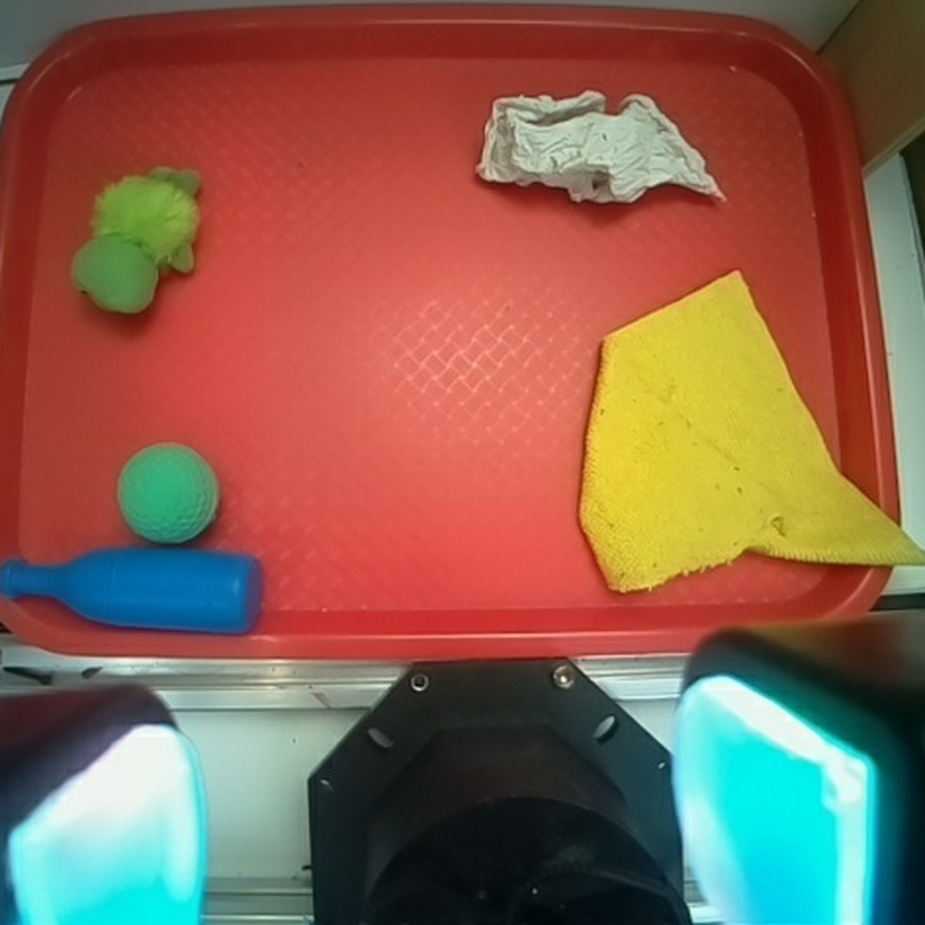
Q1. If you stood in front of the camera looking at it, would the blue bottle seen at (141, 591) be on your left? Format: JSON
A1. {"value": "no"}

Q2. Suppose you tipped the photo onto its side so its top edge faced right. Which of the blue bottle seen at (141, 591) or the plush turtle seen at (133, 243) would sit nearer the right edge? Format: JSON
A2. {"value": "the plush turtle"}

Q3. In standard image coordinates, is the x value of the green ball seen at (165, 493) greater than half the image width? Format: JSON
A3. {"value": "no"}

